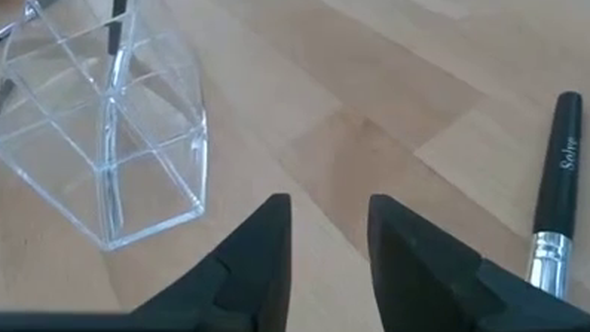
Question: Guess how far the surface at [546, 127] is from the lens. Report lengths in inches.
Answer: 8.2 in.

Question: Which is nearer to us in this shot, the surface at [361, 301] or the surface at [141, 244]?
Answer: The surface at [361, 301].

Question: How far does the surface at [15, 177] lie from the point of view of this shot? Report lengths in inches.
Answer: 11.4 in.

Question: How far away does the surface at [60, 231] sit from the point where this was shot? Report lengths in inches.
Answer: 9.8 in.

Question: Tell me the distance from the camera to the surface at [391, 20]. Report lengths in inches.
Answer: 11.4 in.

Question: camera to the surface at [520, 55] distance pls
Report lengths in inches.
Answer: 9.5 in.

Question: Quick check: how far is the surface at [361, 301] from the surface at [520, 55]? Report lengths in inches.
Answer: 5.9 in.

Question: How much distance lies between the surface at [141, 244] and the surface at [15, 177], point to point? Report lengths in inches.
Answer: 4.7 in.

